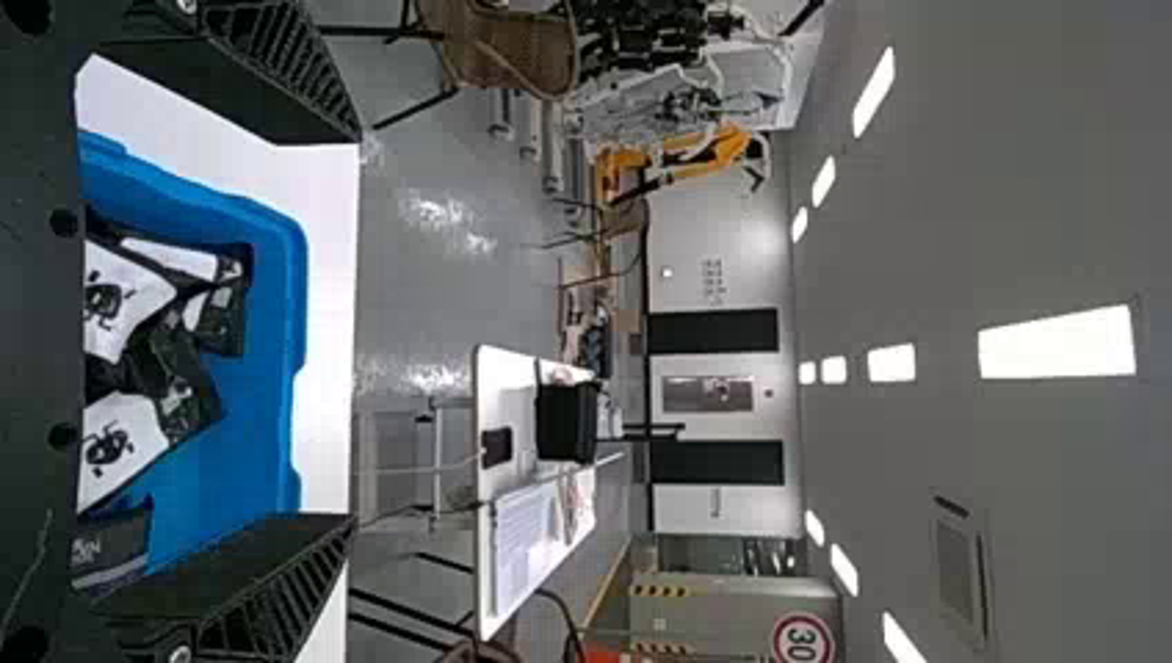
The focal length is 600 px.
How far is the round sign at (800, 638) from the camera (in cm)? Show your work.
Physical size ≈ 45.0 cm
Edge pixels: (772, 638), (830, 638)
Size in the image = 830 − 772 = 58 px
Distance from the camera = focal length × physical size ÷ size in the image = 600 × 45.0 ÷ 58 = 465.5 cm
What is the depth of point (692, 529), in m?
8.374
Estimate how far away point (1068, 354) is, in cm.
258.4
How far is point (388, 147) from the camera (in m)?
2.520
